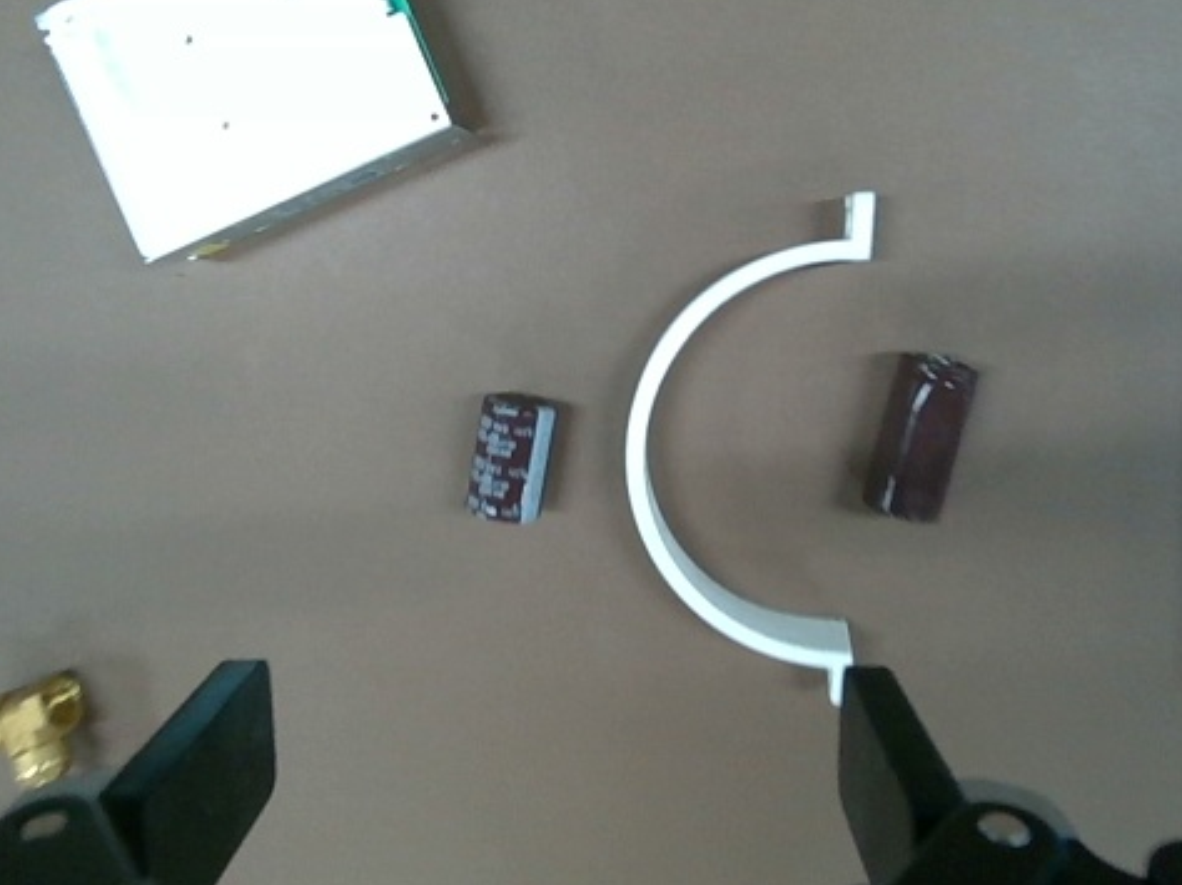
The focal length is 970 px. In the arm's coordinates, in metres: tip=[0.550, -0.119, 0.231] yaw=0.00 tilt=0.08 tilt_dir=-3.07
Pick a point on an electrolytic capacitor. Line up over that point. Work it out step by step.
Electrolytic capacitor: pixel (509, 457)
Going straight down, the gripper lands at: (632, 462)
Gap right in the picture ≈ -0.047 m
Gap up in the picture ≈ 0.003 m
Picture right, in the arm's axes = (cos(yaw), sin(yaw)) = (cos(0.00), sin(0.00)) = (1.000, 0.000)
Picture up, in the arm's axes = (-sin(yaw), cos(yaw)) = (0.000, 1.000)
Move = gap right × picture right + gap up × picture up = -0.047 × (1.000, 0.000) + 0.003 × (0.000, 1.000) = (-0.047, 0.003) m
Goal = tip + move = (0.550, -0.119) + (-0.047, 0.003) = (0.503, -0.116) m
Length of the move = √((-0.047)² + 0.003²) = 0.047 m
Lined up before the move (within 0.02 m)? 0.047 ≥ 0.02, so no
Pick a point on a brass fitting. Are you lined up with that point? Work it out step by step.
Brass fitting: pixel (31, 724)
Going straight down, the gripper lands at: (632, 462)
Gap right in the picture ≈ -0.260 m
Gap up in the picture ≈ -0.114 m
Picture right, in the arm's axes = (cos(yaw), sin(yaw)) = (cos(0.00), sin(0.00)) = (1.000, 0.000)
Picture up, in the arm's axes = (-sin(yaw), cos(yaw)) = (0.000, 1.000)
Move = gap right × picture right + gap up × picture up = -0.260 × (1.000, 0.000) + (-0.114) × (0.000, 1.000) = (-0.260, -0.114) m
Goal = tip + move = (0.550, -0.119) + (-0.260, -0.114) = (0.290, -0.233) m
Length of the move = √((-0.260)² + (-0.114)²) = 0.284 m
Lined up (within 0.02 m)? 0.284 ≥ 0.02, so no
